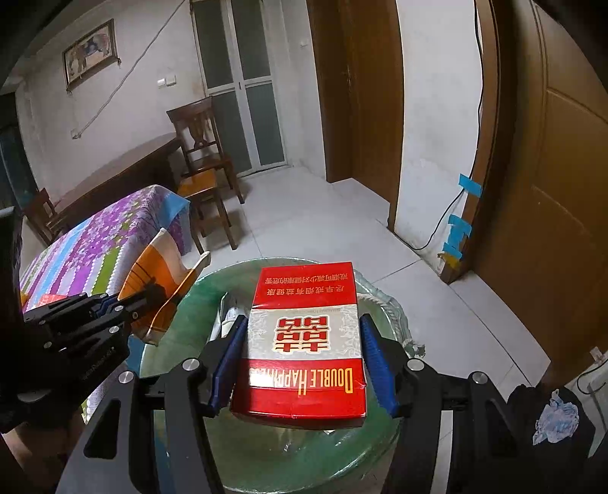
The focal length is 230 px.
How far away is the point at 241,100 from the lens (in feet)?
5.74

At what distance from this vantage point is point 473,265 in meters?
1.01

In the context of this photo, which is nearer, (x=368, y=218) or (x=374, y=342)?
(x=374, y=342)

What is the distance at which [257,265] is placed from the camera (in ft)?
0.85

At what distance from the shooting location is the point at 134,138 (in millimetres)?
1467

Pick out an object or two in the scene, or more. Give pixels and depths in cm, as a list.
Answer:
- red cigarette carton (304, 342): 10.0 cm

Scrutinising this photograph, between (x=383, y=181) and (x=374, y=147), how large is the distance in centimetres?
25.6

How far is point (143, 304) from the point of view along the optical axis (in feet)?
0.43

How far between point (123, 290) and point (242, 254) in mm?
1251

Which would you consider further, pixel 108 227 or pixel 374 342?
pixel 108 227

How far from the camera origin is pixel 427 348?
810mm

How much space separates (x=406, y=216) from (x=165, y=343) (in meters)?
1.25

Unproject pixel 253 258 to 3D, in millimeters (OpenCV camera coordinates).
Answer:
(-292, -7, 1337)

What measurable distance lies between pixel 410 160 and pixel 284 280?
3.651 ft

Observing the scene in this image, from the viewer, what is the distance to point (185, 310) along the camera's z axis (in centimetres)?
23.1

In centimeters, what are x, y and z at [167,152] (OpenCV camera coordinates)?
(-75.8, -59.5, 103.7)

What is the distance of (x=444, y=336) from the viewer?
2.717 feet

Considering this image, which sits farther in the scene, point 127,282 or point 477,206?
point 477,206
